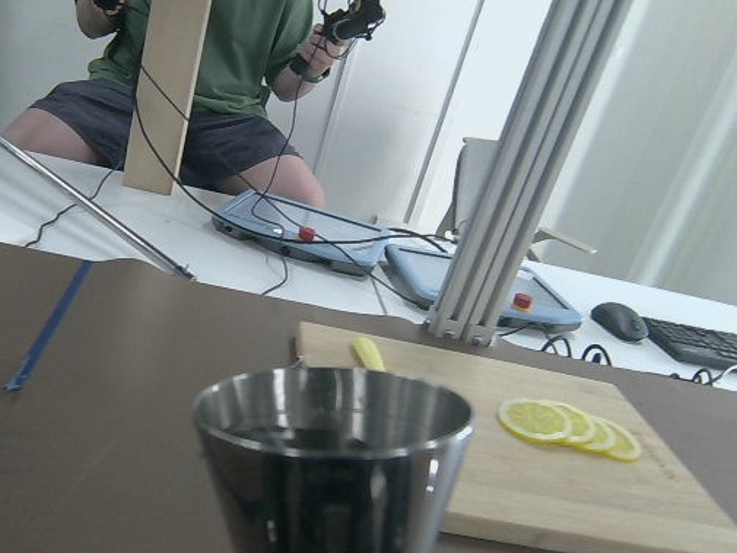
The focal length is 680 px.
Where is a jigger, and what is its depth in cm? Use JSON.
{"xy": [333, 463], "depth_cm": 17.1}
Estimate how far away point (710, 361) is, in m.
1.143
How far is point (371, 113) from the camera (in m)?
2.591
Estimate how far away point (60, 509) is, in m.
0.386
